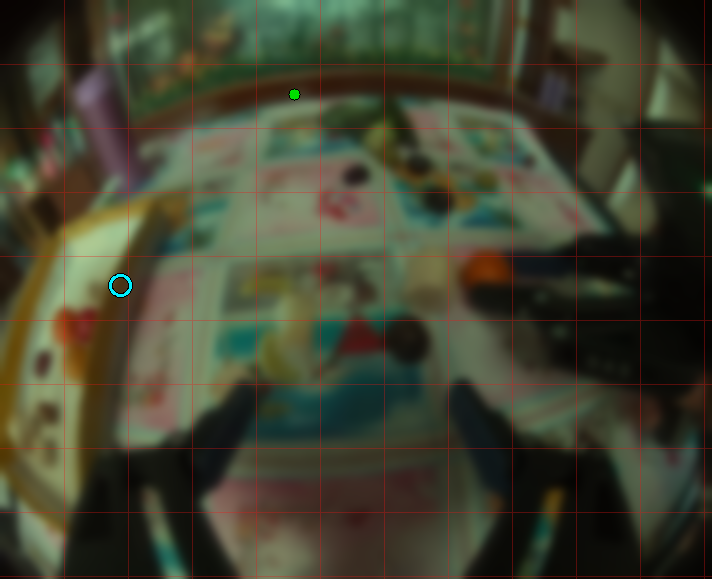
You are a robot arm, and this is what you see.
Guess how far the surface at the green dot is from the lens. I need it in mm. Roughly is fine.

Approximately 852 millimetres

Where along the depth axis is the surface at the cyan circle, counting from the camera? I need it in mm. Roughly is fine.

Approximately 147 millimetres

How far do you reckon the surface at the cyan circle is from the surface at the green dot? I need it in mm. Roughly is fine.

Approximately 1108 millimetres

